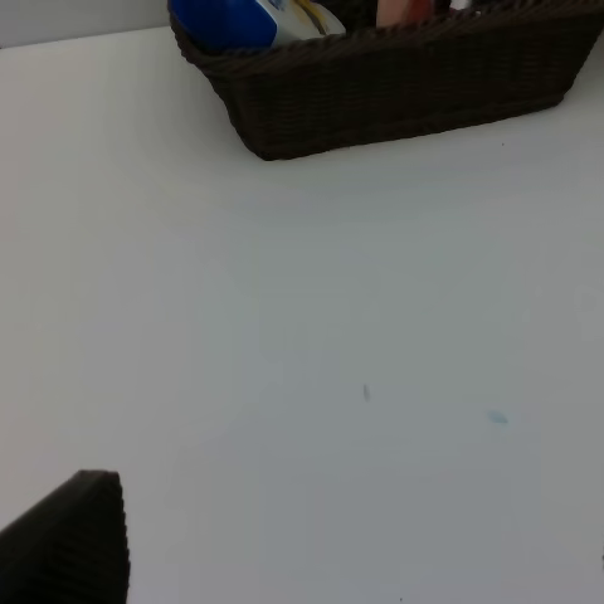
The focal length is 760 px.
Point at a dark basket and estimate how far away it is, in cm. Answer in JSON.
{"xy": [403, 88], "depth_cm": 49.7}
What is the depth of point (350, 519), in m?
0.384
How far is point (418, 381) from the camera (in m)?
0.428
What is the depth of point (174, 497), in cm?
39.1
